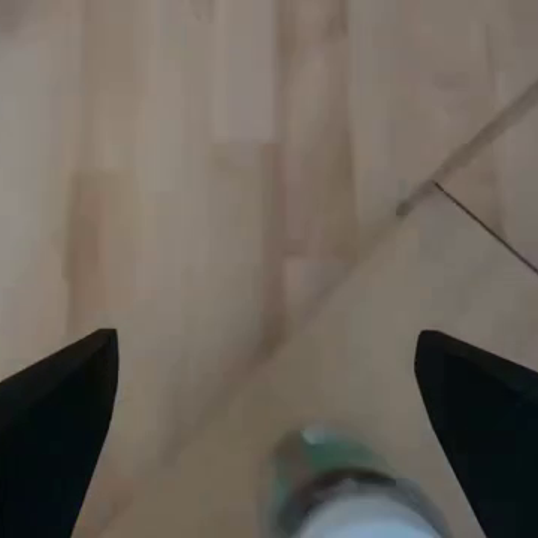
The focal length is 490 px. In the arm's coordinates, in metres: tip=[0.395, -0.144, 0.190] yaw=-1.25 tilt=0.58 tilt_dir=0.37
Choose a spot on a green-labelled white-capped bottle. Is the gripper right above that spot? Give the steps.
Green-labelled white-capped bottle: pixel (347, 505)
Where the gripper would land: (262, 375)
Offset right in the picture ≈ 0.024 m
Offset up in the picture ≈ -0.043 m
Picture right, in the arm's axes = (cos(yaw), sin(yaw)) = (cos(-1.25), sin(-1.25)) = (0.315, -0.949)
Picture up, in the arm's axes = (-sin(yaw), cos(yaw)) = (0.949, 0.315)
Move = offset right * picture right + offset up * picture up = 0.024 * (0.315, -0.949) + (-0.043) * (0.949, 0.315) = (-0.033, -0.036) m
Goal = tip + move = (0.395, -0.144) + (-0.033, -0.036) = (0.362, -0.180) m
Distance to move = sqrt((-0.033)^2 + (-0.036)^2) = 0.049 m
Lined up (within 0.02 m)? 0.049 >= 0.02, so no
